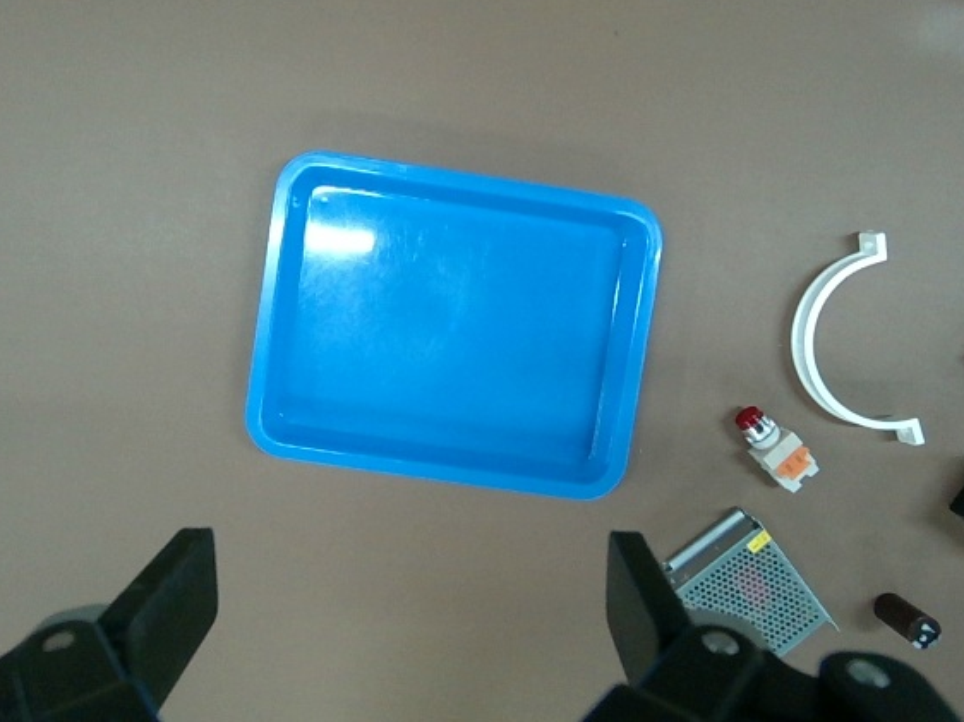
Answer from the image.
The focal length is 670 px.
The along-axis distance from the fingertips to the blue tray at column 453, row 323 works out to 43.7 cm.
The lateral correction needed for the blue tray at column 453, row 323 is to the right.
